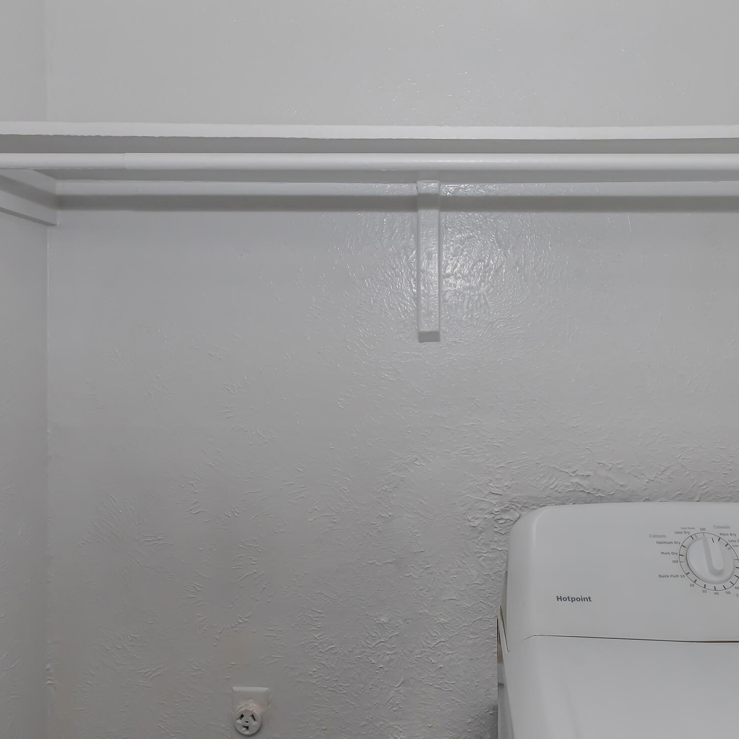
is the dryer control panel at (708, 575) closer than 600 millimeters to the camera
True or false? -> False.
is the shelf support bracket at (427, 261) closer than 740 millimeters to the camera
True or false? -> False.
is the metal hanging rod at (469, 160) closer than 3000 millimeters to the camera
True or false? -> True.
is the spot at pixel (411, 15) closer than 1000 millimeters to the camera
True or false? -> False.
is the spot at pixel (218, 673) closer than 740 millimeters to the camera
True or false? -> False.
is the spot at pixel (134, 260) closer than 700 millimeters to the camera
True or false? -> False.
